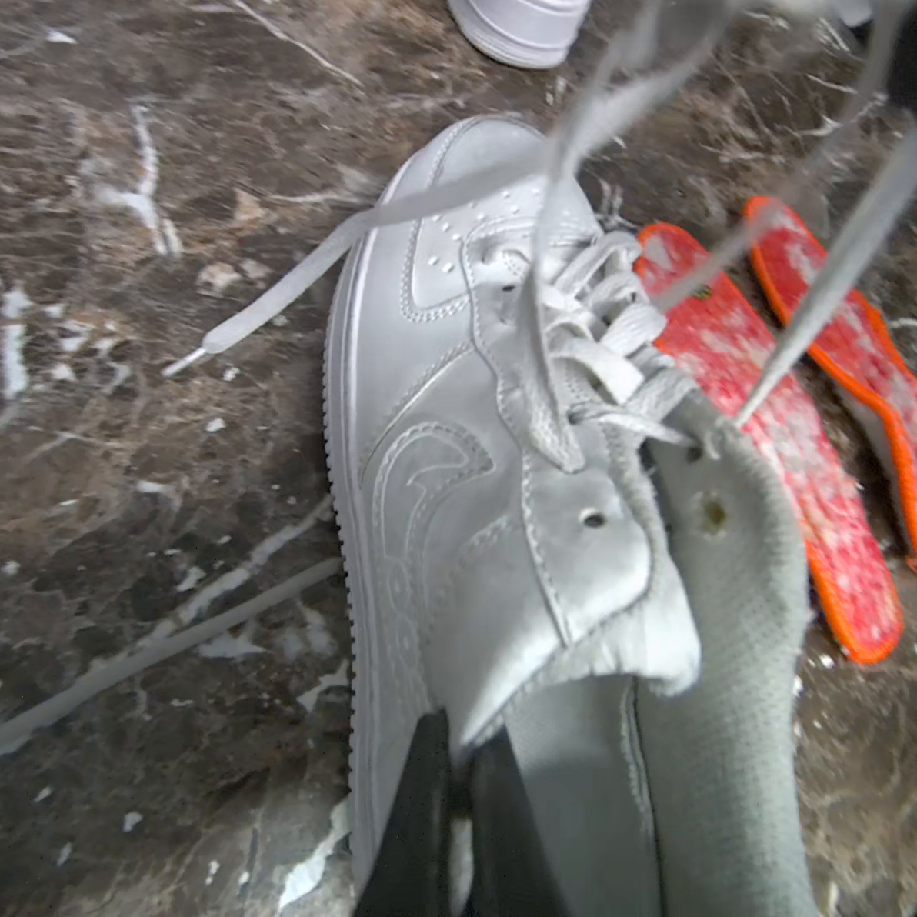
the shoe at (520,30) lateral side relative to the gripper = right
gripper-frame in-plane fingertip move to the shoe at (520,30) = 1.6 in right, then 5.8 in up
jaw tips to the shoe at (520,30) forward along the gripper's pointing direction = 11.3 in
